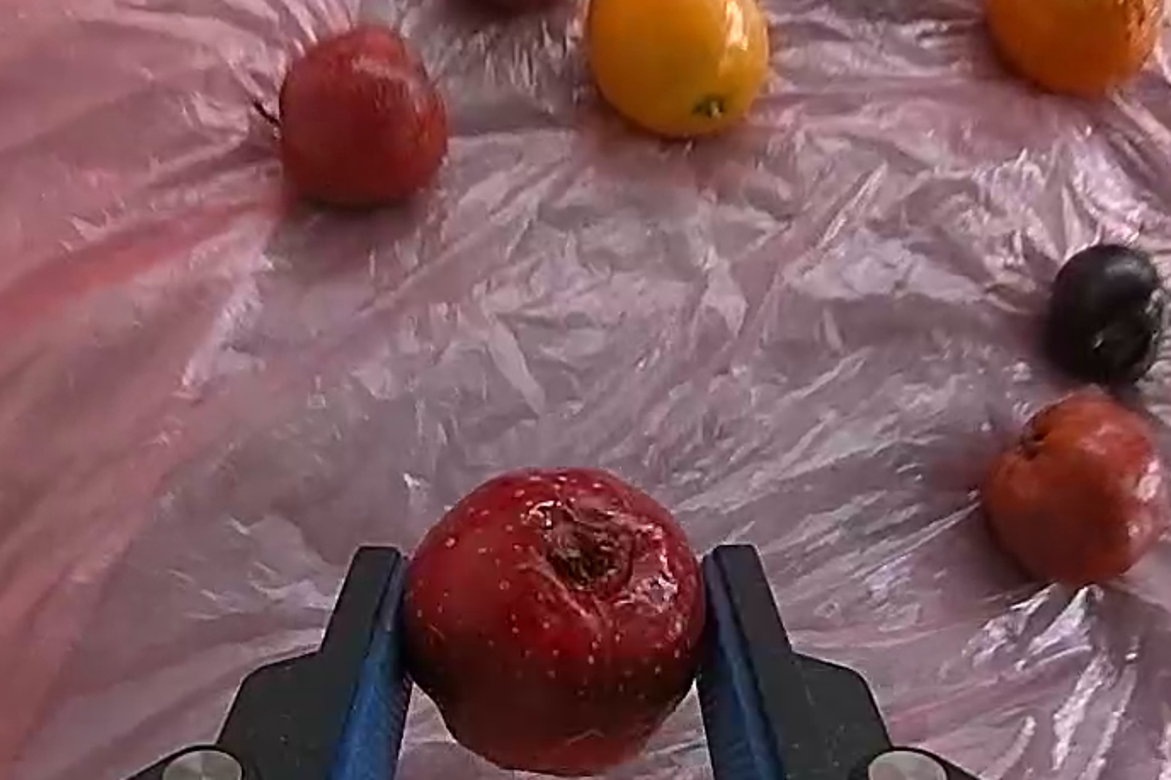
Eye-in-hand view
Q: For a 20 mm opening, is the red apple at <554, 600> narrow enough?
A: No
